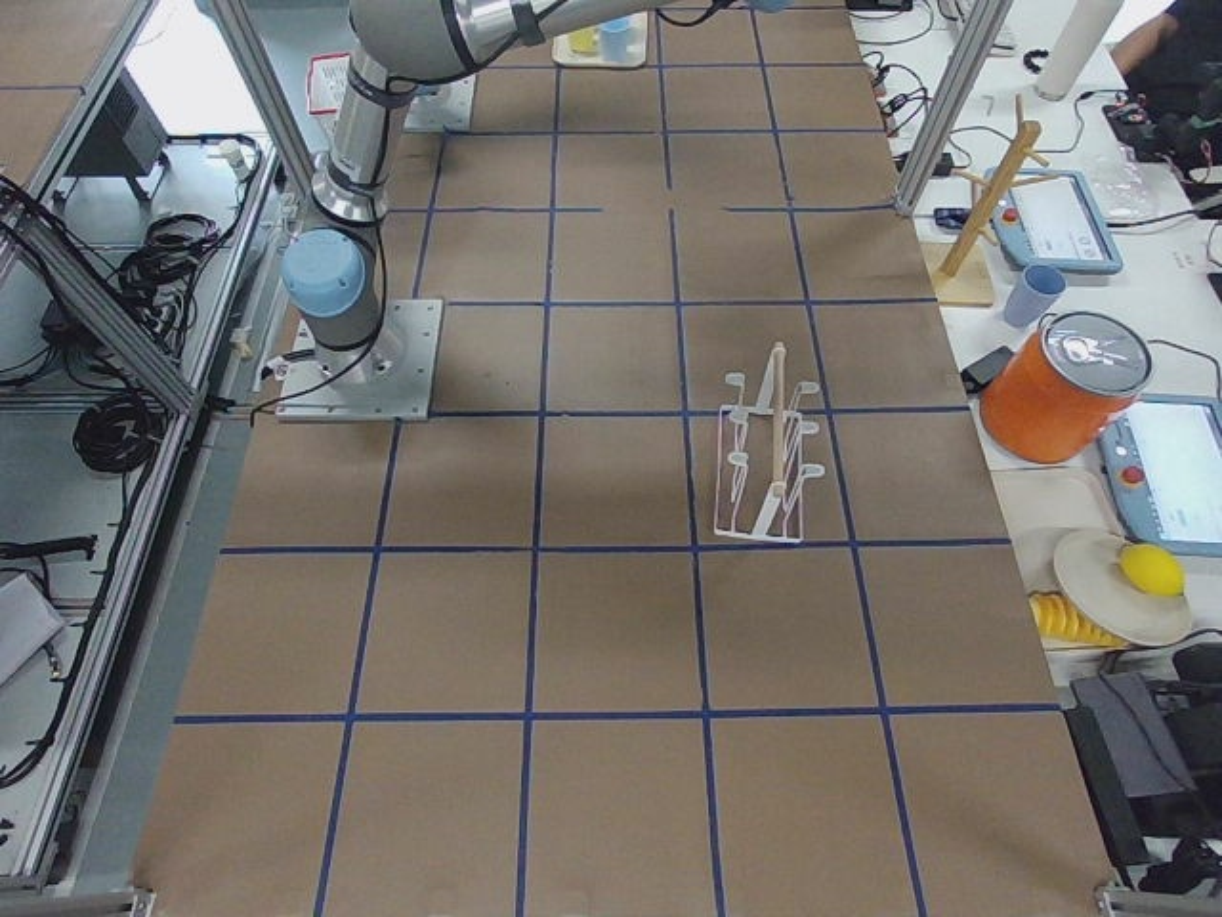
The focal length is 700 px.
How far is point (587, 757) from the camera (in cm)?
91.9
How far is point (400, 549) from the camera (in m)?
1.063
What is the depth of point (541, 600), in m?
1.024
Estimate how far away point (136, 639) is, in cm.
180.2
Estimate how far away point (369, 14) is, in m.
0.743
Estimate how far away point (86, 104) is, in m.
1.574
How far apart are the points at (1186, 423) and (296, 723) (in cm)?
149.9
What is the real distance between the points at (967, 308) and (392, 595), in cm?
118.6
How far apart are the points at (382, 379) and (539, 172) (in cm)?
58.4
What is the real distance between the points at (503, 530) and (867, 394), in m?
0.649
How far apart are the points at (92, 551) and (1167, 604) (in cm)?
224.9
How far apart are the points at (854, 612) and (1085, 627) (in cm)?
35.2
